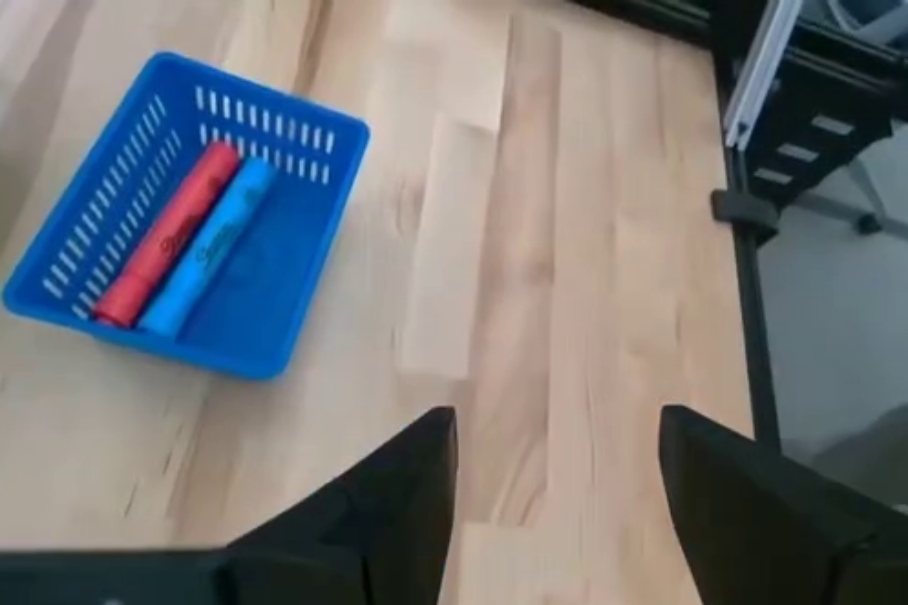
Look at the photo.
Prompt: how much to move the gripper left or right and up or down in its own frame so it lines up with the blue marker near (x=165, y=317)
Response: 18.1 centimeters to the left / 3.6 centimeters down.

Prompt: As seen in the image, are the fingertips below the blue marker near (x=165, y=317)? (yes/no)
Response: Yes.

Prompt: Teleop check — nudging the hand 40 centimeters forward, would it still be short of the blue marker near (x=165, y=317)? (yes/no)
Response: No.

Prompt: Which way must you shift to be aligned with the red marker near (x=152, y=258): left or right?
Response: Left.

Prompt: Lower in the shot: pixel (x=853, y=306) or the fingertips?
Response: The fingertips.

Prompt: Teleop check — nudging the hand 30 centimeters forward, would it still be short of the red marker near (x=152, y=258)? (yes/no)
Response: No.

